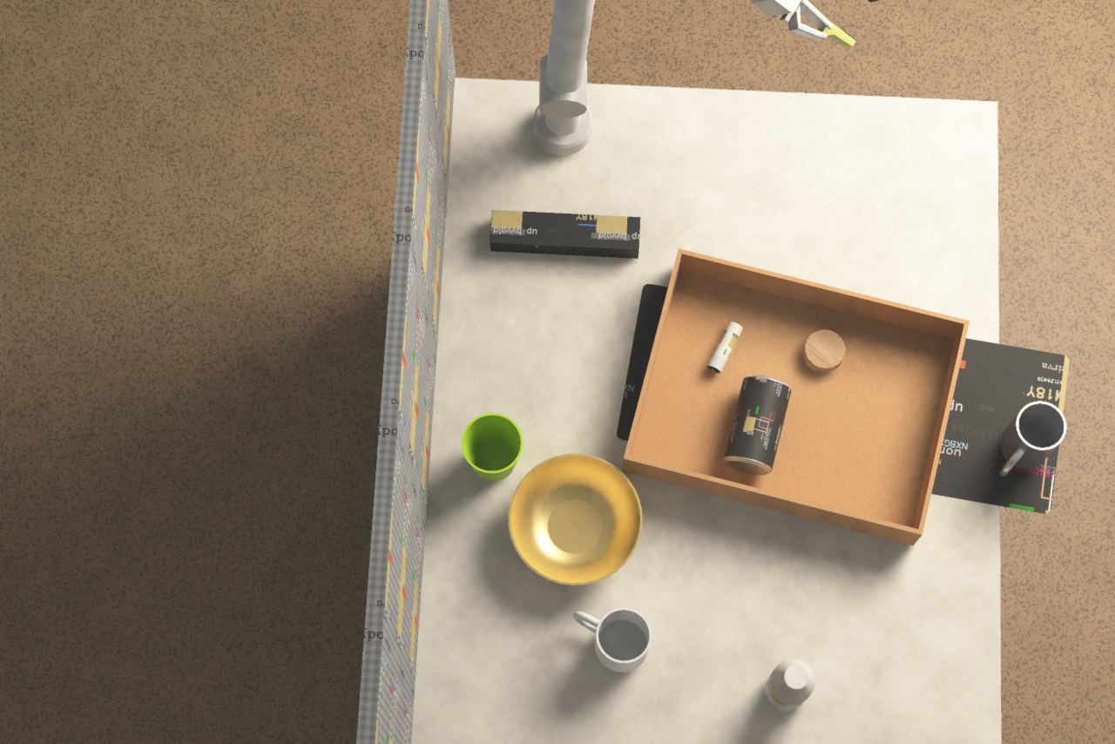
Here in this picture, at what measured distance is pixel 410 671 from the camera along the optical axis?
2.767 m

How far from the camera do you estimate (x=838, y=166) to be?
9.997 ft

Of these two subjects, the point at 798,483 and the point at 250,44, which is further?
the point at 250,44

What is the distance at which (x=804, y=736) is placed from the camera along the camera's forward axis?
283.8 centimetres

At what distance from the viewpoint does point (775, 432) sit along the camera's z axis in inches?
113.64

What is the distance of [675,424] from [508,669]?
0.399 meters

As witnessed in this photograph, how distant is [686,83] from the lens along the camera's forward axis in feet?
12.814

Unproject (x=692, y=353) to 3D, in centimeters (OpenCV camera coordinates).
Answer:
(18.3, -2.6, 297.2)

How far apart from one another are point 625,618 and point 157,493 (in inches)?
45.34

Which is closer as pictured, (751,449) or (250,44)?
(751,449)

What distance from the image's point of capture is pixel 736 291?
299.6cm

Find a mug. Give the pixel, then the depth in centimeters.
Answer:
(1031, 436), 293.9 centimeters

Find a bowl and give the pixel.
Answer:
[575,519]

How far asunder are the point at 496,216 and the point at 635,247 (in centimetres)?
19.5

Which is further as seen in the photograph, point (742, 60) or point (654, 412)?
point (742, 60)

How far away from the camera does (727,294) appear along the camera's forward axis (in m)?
2.994

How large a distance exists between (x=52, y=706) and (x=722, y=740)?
1.307m

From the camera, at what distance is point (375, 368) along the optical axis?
3765 millimetres

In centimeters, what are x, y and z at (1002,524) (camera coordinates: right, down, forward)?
(75.2, 25.7, 369.2)
